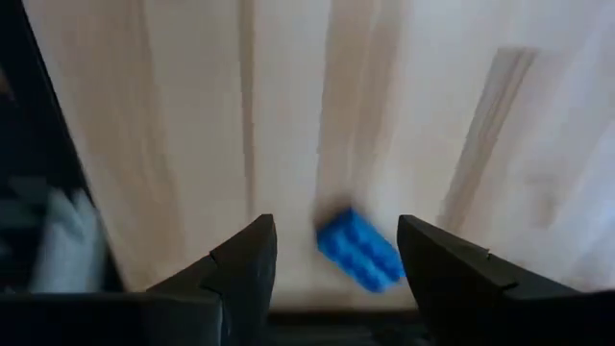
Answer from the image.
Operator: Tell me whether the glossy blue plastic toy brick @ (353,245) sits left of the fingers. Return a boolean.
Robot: False
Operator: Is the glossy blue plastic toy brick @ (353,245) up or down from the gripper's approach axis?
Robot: Down
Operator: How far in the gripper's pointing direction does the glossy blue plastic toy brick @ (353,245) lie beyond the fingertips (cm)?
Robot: Roughly 9 cm
